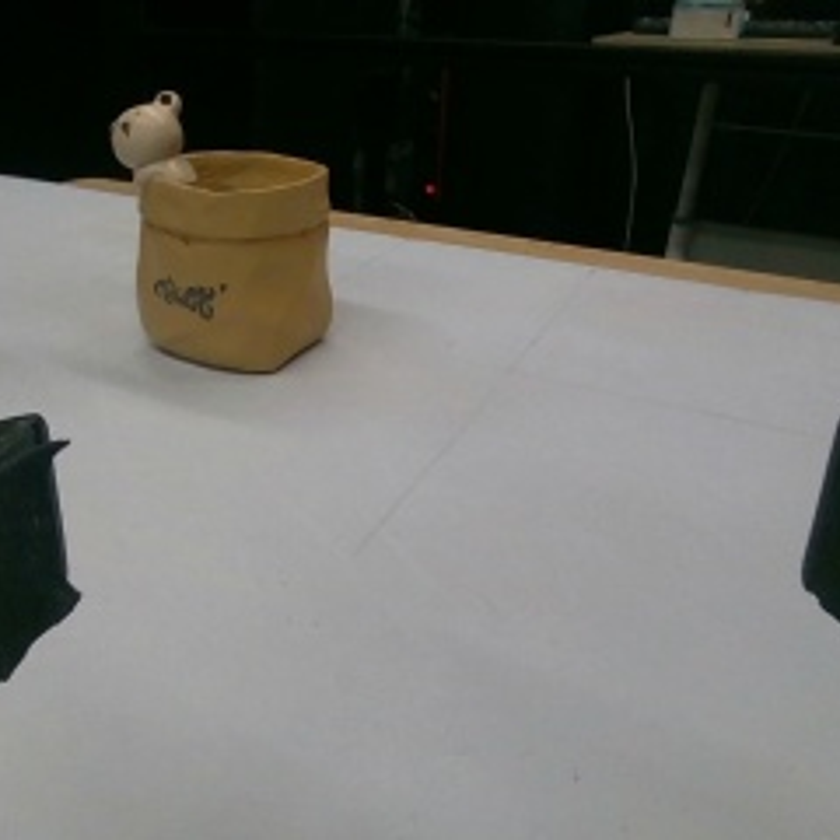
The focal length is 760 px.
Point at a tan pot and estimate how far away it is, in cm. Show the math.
Pixel: (232, 229)
Edges: (141, 260), (323, 260)
Size in the image = 323 - 141 = 182 px
Actual size ~ 7.6 cm
Distance from the camera = focal length * actual size / size in the image = 760 * 7.6 / 182 = 31.7 cm
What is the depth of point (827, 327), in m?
0.363
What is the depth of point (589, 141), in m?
1.657
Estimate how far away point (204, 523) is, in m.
0.235
